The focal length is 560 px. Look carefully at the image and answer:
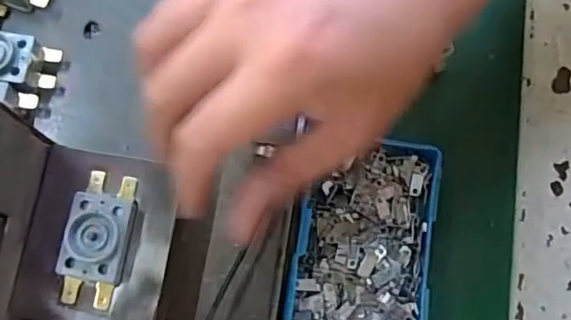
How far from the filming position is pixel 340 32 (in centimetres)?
18.6

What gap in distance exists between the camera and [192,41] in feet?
0.634

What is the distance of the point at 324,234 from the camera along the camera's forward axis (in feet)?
1.011

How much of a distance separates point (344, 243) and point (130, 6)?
0.177m

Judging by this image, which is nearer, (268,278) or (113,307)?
(113,307)

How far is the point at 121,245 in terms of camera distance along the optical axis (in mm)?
248

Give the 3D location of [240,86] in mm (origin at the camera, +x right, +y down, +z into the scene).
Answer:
(-15, -24, 183)

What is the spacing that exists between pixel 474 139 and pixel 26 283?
253 mm

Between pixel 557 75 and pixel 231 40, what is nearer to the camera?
pixel 231 40

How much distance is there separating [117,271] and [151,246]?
20 millimetres

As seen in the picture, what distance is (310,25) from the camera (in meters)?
0.184

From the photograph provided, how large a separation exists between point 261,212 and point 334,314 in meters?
0.112

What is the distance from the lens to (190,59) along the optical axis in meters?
0.193

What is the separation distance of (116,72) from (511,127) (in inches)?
8.93

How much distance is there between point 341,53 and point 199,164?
60 mm

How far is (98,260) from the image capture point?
0.799ft

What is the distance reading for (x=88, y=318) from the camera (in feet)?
0.814

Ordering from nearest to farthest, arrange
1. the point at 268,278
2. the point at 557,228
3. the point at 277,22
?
the point at 277,22
the point at 268,278
the point at 557,228

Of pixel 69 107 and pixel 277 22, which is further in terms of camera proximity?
pixel 69 107

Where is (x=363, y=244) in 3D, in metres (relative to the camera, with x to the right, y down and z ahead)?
(0.042, 0.046, 0.307)

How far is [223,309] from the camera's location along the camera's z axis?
274mm

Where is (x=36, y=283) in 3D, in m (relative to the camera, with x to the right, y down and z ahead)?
(-0.113, 0.056, 0.249)

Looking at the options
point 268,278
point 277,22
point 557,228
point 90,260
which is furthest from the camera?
point 557,228
